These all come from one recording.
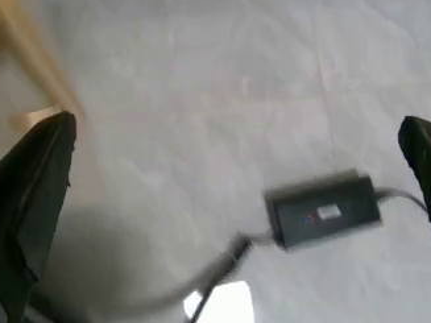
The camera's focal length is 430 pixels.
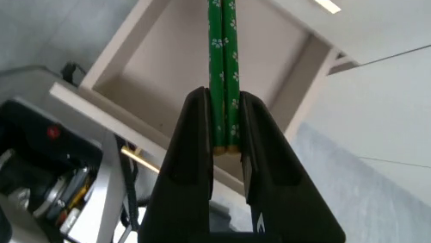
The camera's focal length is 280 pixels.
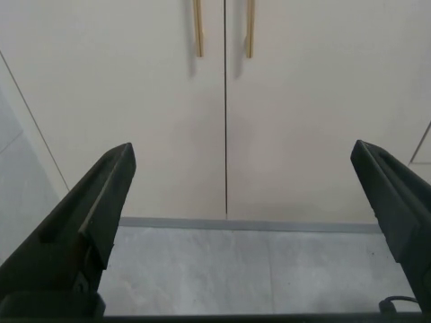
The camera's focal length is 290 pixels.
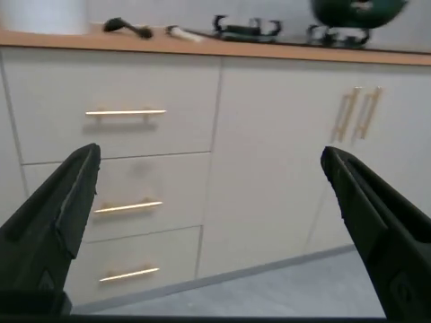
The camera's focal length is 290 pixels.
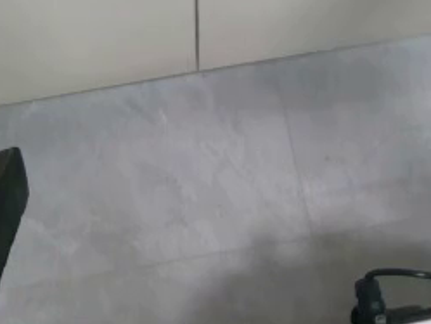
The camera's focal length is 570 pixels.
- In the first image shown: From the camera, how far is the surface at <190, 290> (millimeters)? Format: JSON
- {"estimate_mm": 804}
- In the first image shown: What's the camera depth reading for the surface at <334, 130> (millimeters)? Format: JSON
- {"estimate_mm": 887}
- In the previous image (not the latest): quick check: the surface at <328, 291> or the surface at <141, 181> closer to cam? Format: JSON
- {"estimate": "surface at <141, 181>"}
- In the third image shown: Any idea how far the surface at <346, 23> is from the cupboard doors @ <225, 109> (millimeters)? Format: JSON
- {"estimate_mm": 255}
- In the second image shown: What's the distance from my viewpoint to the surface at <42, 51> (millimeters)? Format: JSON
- {"estimate_mm": 868}
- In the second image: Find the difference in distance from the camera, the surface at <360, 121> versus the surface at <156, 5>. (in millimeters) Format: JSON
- {"estimate_mm": 253}
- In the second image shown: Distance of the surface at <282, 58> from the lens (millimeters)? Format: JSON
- {"estimate_mm": 678}
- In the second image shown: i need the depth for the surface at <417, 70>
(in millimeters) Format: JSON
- {"estimate_mm": 465}
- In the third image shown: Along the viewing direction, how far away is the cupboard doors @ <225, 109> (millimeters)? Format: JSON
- {"estimate_mm": 578}
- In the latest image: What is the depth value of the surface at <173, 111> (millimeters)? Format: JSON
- {"estimate_mm": 840}
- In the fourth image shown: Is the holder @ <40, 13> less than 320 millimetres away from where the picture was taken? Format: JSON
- {"estimate": false}
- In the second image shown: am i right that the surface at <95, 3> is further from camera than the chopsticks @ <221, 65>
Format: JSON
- {"estimate": true}
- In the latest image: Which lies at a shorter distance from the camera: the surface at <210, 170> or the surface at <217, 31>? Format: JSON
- {"estimate": "surface at <217, 31>"}
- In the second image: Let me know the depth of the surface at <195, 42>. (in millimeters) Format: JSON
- {"estimate_mm": 628}
